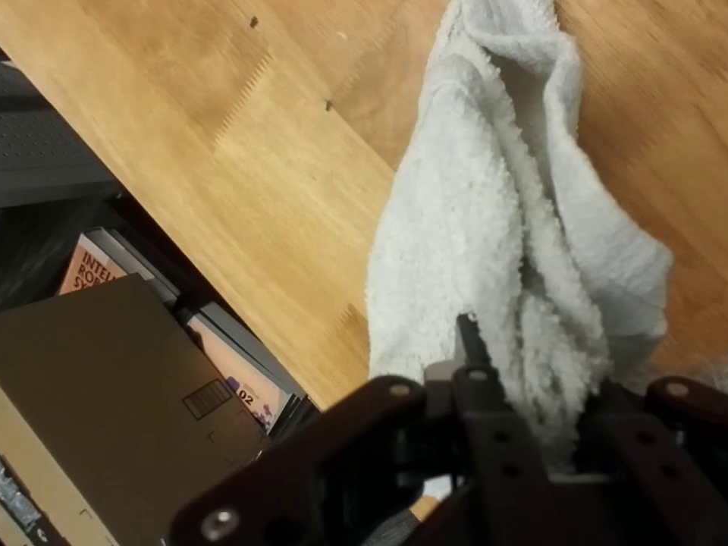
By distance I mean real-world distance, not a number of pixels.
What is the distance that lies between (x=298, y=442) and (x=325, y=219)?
0.238 m

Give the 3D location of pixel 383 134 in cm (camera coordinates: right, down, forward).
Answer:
(1.1, -7.5, 30.2)

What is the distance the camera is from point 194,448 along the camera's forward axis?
2.499 feet

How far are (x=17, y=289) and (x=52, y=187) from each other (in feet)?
1.711

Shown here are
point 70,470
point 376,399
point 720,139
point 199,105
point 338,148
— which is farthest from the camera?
point 70,470

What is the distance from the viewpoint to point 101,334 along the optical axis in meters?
0.774

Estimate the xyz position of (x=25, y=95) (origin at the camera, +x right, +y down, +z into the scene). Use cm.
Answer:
(-75.6, -39.9, 130.1)

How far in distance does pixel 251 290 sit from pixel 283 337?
0.038m

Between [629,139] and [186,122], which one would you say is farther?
[186,122]

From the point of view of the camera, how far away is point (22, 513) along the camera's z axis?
693 mm

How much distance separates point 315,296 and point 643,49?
0.721ft

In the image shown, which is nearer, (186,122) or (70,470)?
(186,122)

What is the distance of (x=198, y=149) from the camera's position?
359 millimetres

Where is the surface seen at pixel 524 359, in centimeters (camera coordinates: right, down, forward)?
(3.7, 2.0, 12.6)

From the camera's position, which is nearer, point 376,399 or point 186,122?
point 376,399

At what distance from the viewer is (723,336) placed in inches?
9.94

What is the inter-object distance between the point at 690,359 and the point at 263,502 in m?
0.245

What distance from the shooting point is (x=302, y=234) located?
13.45 inches

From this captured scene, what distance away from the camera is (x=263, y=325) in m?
0.373

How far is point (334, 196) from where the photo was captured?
32.5 centimetres

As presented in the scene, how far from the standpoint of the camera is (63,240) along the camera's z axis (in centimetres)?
147.3

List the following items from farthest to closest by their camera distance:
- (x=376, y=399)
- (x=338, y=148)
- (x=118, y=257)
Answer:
(x=118, y=257)
(x=338, y=148)
(x=376, y=399)

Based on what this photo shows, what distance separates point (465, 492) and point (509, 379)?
1.47 inches
